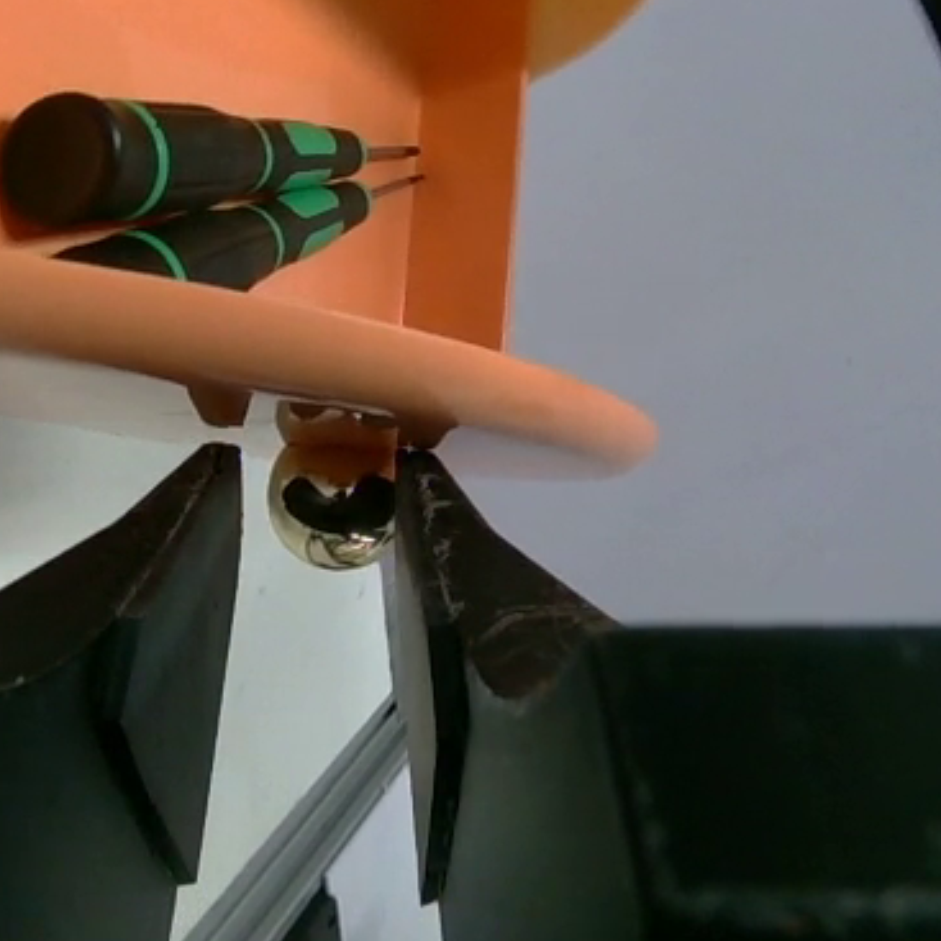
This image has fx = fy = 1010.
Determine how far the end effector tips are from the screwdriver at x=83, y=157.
about 2.2 in

